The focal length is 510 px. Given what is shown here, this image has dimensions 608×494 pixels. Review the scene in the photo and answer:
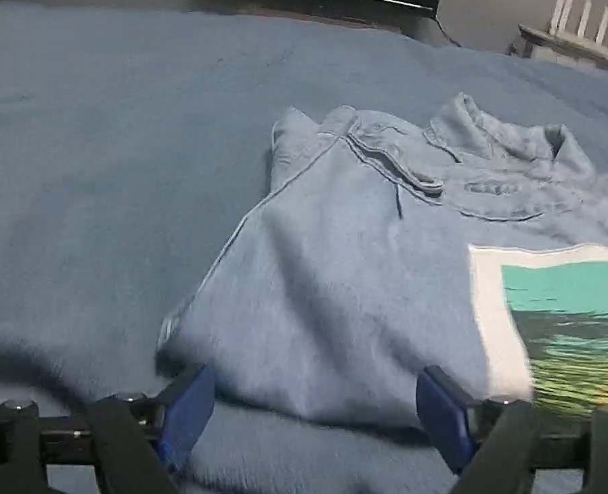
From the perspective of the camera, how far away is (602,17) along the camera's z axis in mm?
1499

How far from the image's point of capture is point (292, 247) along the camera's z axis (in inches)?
10.29

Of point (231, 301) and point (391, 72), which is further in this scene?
point (391, 72)

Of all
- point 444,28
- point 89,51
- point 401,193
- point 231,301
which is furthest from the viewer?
point 444,28

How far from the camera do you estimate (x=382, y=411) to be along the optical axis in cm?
21.8

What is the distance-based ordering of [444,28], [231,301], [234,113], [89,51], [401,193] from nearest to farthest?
[231,301]
[401,193]
[234,113]
[89,51]
[444,28]

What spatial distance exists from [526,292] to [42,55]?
671mm

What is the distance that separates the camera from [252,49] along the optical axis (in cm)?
69.1

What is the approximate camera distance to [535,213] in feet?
1.209

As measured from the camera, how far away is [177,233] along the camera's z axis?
307mm

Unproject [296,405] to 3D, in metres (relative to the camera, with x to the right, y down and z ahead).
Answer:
(-0.003, 0.072, 0.223)

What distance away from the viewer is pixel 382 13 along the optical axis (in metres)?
1.569

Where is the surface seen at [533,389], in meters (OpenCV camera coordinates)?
(0.113, 0.069, 0.222)

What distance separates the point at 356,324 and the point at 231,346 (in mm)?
59

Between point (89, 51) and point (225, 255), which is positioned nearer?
point (225, 255)

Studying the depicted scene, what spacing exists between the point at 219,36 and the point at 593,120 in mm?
609

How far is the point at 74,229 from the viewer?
293 millimetres

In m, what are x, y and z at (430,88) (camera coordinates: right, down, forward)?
(0.173, -0.218, 0.655)

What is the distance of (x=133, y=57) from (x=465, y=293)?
21.37 inches

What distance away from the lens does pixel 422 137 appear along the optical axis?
20.21 inches

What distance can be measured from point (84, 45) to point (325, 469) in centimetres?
68.1

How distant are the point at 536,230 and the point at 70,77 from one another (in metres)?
0.533
